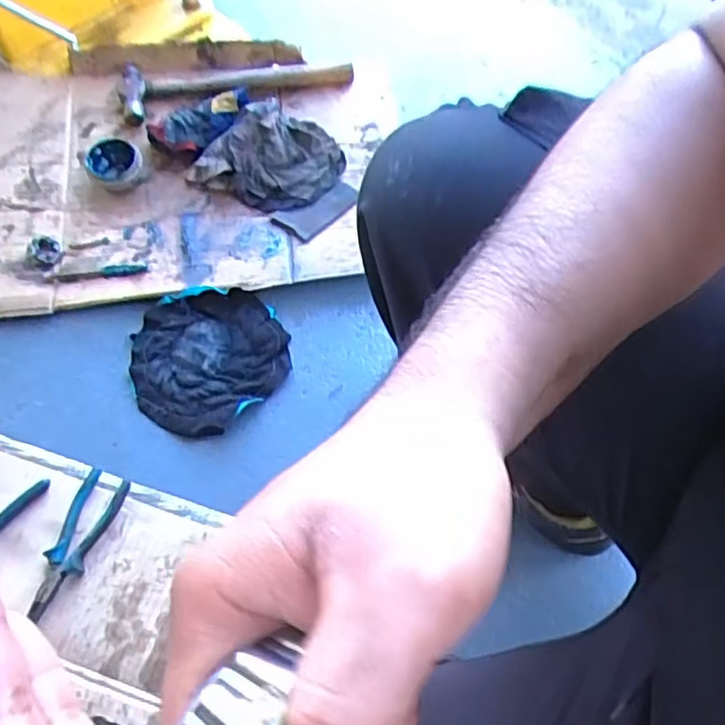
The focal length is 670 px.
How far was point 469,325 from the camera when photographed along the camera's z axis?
203 millimetres

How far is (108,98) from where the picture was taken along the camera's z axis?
103.4 cm

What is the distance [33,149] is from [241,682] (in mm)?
1044

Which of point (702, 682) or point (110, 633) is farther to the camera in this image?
point (110, 633)

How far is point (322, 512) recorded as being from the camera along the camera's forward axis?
0.16 meters

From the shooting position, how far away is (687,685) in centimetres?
34.3

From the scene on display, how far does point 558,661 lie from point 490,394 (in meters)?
0.38

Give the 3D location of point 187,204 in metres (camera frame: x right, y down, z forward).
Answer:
(-0.249, -0.225, 0.956)

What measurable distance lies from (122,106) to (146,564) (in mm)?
686

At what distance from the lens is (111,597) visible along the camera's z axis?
0.71m

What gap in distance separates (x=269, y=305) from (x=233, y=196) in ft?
0.66

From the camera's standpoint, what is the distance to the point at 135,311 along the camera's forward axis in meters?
0.86

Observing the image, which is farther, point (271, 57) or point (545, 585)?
point (271, 57)

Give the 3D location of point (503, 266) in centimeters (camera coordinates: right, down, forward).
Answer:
(4.7, -3.2, 22.2)

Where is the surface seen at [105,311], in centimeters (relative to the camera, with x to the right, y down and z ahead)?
(-33.3, -6.6, 87.2)

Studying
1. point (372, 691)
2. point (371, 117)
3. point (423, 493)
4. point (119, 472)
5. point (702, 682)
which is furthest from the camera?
point (371, 117)

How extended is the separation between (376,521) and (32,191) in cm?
98.8

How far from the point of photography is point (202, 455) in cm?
77.0

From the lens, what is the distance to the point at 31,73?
3.567 feet

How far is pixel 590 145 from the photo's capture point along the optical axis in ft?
0.88

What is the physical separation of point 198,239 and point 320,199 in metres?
0.18

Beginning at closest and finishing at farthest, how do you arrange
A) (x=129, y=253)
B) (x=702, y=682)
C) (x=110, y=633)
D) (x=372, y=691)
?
(x=372, y=691), (x=702, y=682), (x=110, y=633), (x=129, y=253)

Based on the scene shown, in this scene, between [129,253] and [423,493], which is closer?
[423,493]
